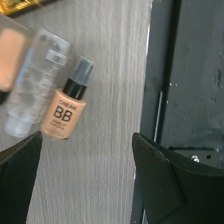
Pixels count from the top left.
### Robot self-check: advance 5 centimetres in gripper direction; still short of the peach bottle @ [3, 65]?
Yes

### Advance the TCP 5 centimetres along its approach direction: would it remain short of the black strip @ [190, 93]?
Yes

### In order to align with the peach bottle @ [3, 65], should the arm translate left or right?
left

### Compared with the jaws, is the black strip @ [190, 93] on the left or the right?
right

